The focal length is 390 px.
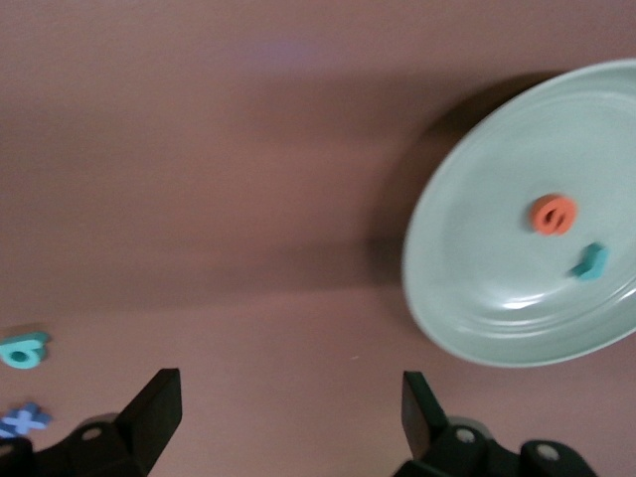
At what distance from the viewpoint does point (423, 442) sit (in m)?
0.117

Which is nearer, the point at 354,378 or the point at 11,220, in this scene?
the point at 11,220

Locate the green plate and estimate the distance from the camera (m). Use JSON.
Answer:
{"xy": [467, 288], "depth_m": 0.260}

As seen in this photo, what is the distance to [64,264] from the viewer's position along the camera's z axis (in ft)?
0.798

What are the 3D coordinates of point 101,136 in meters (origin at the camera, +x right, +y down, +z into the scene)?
(-0.119, -0.056, 0.207)

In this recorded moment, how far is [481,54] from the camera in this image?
7.76 inches

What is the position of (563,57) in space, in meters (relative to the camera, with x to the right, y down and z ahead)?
(0.128, -0.096, 0.200)

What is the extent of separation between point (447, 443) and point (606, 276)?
23.1cm

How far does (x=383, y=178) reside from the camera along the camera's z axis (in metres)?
0.227

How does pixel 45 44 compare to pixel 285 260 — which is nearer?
pixel 45 44

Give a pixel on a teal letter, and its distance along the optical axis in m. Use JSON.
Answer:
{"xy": [591, 260], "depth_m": 0.253}

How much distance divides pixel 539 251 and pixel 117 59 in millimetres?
272

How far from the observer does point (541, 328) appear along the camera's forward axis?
27.6 cm

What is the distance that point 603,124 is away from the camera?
0.212 metres

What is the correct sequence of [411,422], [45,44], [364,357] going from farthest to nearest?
1. [364,357]
2. [45,44]
3. [411,422]

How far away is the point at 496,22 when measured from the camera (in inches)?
7.51

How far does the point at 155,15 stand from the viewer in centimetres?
18.2

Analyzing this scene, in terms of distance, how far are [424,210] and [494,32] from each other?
0.096m

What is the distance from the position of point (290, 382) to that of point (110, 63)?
245 mm
